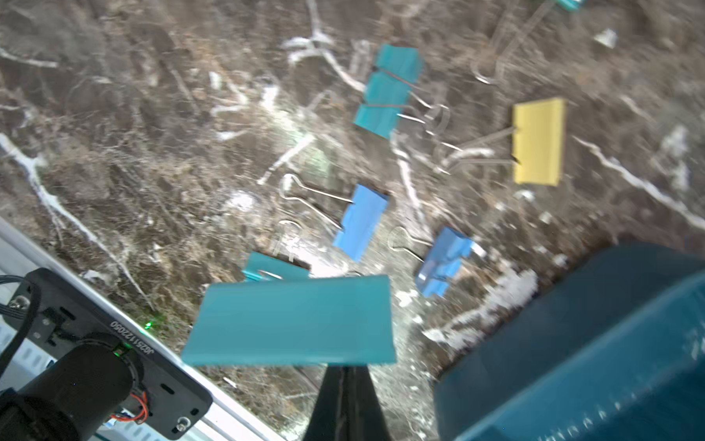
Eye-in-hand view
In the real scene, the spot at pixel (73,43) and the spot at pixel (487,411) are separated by 37.4 cm, point to point.
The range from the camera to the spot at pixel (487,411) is 18.1 cm.
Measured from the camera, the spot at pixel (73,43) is 18.0 cm away.
